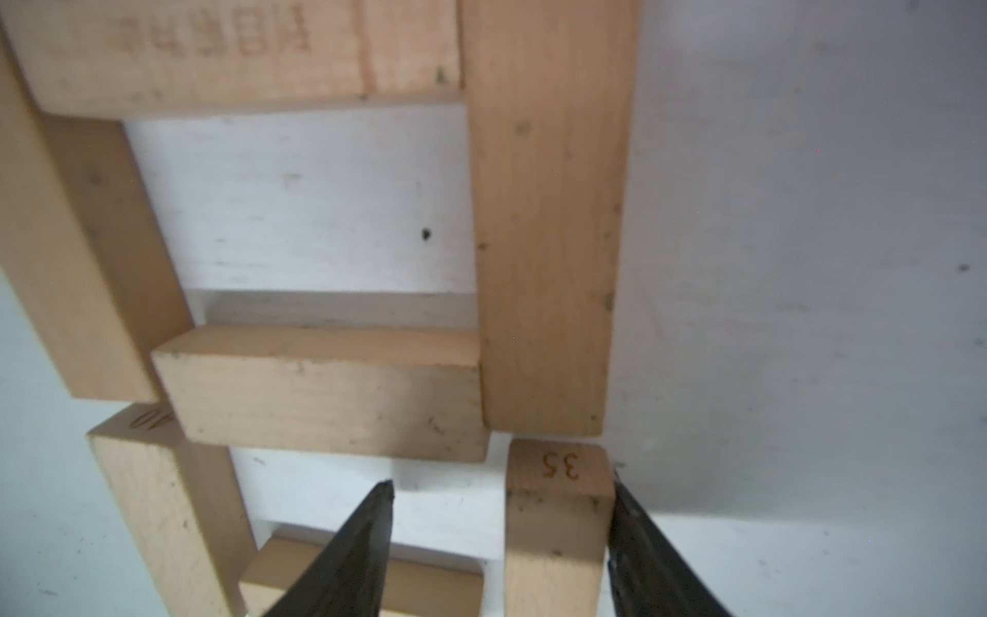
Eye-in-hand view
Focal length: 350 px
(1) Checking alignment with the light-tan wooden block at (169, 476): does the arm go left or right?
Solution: To center on the light-tan wooden block at (169, 476), the arm must translate left.
